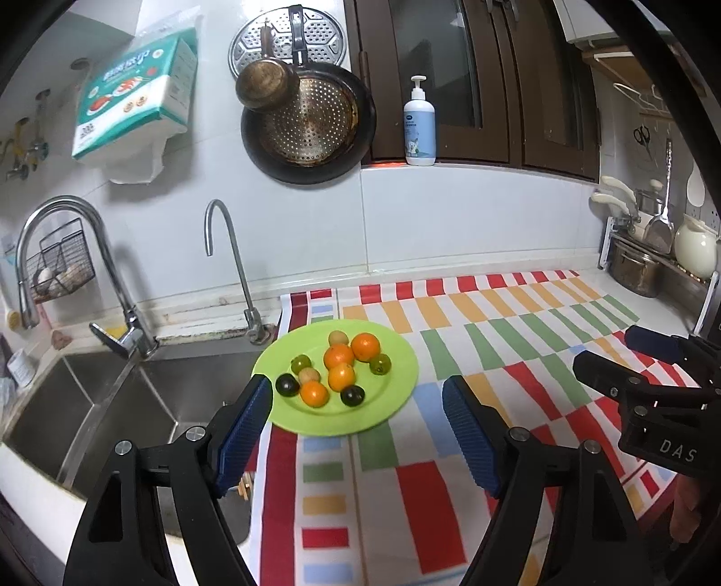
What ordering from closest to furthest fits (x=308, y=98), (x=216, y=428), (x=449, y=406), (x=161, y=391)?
(x=216, y=428)
(x=449, y=406)
(x=308, y=98)
(x=161, y=391)

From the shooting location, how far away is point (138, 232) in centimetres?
43.8

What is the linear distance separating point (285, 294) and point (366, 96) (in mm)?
399

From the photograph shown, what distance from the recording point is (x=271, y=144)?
37.7 centimetres

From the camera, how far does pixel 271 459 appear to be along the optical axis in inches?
10.06

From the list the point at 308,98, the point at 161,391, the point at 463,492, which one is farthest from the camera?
the point at 161,391

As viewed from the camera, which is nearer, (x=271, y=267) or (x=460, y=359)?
(x=460, y=359)

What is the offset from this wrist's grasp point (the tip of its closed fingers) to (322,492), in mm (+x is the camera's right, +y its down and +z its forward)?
(-33, 143, 90)

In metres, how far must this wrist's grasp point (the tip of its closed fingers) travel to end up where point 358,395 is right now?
0.187

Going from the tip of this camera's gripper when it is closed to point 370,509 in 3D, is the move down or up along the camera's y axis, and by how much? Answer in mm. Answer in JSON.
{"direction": "down", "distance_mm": 150}

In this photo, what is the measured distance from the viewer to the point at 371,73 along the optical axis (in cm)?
41.0

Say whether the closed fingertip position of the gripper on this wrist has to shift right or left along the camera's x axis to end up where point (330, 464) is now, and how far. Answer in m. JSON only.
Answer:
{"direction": "left", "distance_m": 0.027}

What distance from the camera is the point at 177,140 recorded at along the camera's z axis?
1.203 feet

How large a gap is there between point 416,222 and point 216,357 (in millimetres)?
453

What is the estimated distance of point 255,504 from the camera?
20.6 centimetres

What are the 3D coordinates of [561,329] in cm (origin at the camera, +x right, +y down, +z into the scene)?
(36.4, 4.1, 39.5)

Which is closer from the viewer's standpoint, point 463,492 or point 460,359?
point 463,492

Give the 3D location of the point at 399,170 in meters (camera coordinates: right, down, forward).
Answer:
(0.076, -0.249, 0.461)

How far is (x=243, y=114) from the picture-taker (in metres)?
0.355

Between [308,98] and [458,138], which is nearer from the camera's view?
[308,98]

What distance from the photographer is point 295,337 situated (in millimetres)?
425

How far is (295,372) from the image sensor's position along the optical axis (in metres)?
0.353

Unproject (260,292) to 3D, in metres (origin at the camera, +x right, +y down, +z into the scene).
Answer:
(-0.194, -0.028, 0.532)

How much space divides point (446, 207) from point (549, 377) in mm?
366

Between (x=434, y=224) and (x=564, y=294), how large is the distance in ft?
1.117

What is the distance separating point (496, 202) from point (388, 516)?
582 millimetres

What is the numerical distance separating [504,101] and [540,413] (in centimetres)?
65.0
